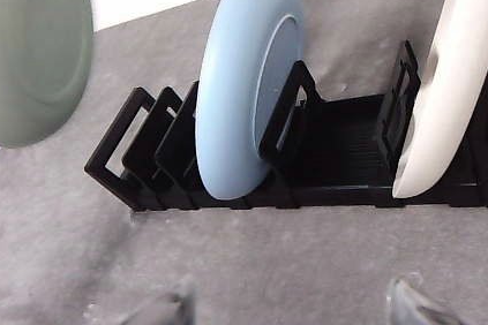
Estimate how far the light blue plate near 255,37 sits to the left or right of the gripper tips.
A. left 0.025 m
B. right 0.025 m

A

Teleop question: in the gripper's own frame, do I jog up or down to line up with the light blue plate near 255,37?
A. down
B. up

B

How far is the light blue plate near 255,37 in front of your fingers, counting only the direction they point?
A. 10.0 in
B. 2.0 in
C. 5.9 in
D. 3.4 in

A

